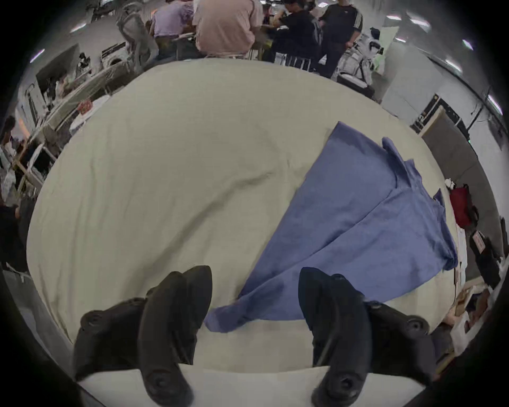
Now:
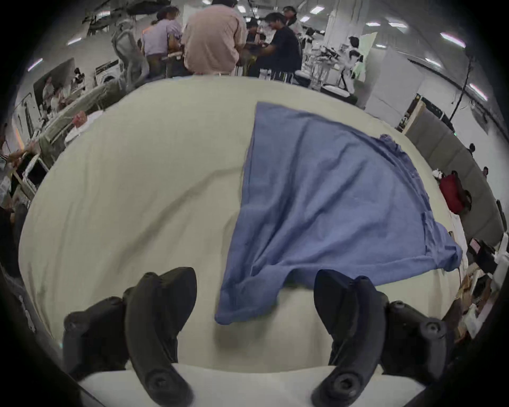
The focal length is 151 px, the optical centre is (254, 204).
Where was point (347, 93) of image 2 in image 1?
[365, 84]
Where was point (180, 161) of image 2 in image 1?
[199, 161]
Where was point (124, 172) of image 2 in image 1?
[139, 171]
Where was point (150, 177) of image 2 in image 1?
[168, 179]
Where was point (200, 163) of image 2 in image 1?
[221, 165]
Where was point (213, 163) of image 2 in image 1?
[236, 166]
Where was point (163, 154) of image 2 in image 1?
[181, 152]
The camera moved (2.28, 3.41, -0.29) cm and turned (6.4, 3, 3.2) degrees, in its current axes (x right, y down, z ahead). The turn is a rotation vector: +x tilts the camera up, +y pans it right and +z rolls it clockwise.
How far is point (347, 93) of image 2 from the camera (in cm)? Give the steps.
Same point in image 1: (365, 84)
Lens distortion: too large to triangulate
Estimated depth ≈ 194.3 cm
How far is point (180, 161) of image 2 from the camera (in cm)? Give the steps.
Same point in image 1: (199, 161)
Lens distortion: too large to triangulate
Estimated depth ≈ 22.5 cm
